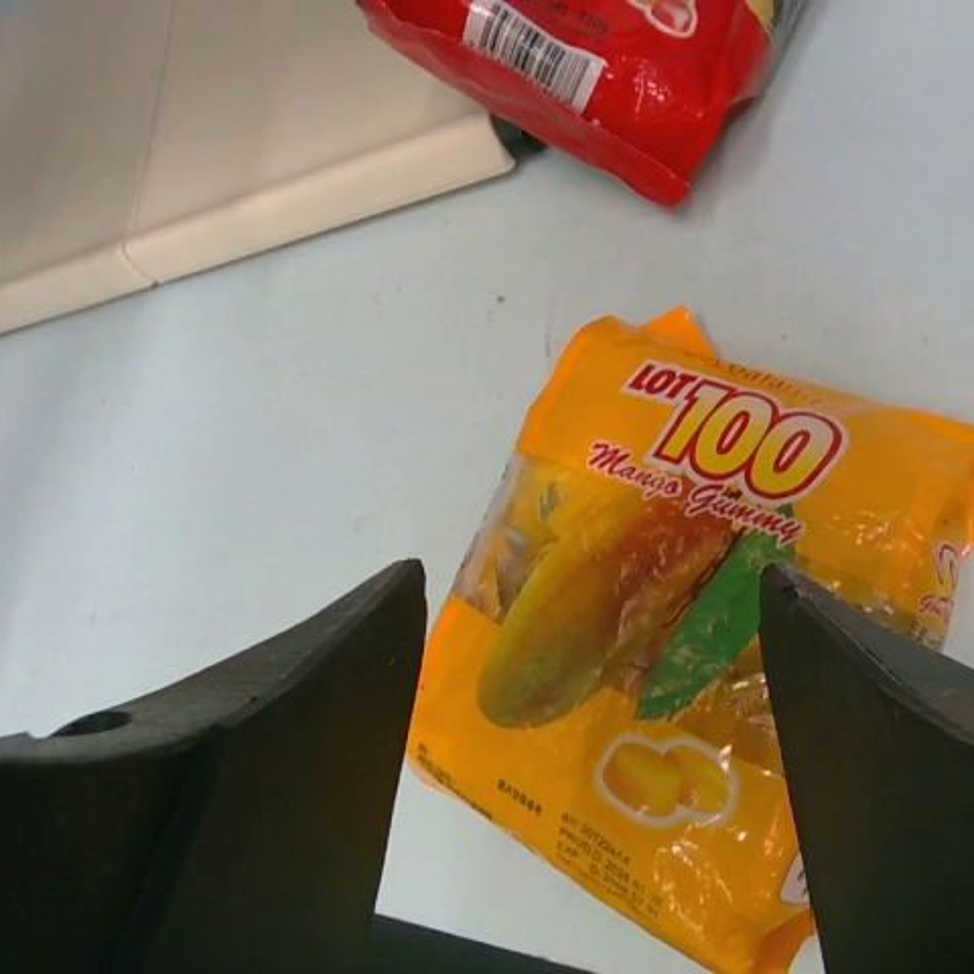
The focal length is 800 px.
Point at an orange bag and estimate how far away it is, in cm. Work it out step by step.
Location: (729, 589)
Opposite edges: (579, 880), (800, 381)
Size in pixels = √((800 − 579)² + (880 − 381)²) = 546 px
Actual size ≈ 14.7 cm
Depth = focal length × actual size ÷ size in pixels = 800 × 14.7 ÷ 546 = 21.5 cm
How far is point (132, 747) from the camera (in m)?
0.066
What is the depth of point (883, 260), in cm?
27.9
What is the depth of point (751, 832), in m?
0.183
